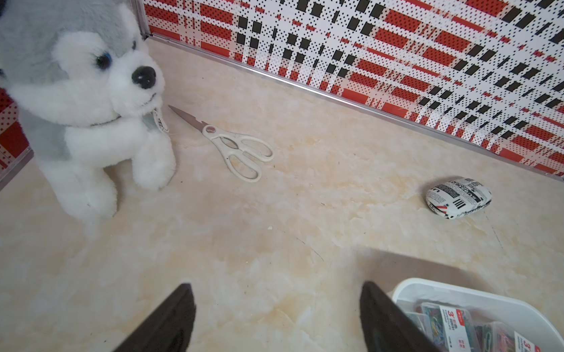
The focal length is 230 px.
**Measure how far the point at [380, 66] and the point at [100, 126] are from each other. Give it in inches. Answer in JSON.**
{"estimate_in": 21.2}

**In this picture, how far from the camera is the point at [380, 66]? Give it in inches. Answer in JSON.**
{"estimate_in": 20.4}

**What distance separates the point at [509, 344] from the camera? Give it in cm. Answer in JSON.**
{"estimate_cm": 29.1}

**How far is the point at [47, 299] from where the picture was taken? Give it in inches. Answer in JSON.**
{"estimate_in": 8.9}

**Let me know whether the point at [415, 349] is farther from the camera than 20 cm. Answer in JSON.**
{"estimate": false}

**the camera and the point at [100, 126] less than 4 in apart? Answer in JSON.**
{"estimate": false}

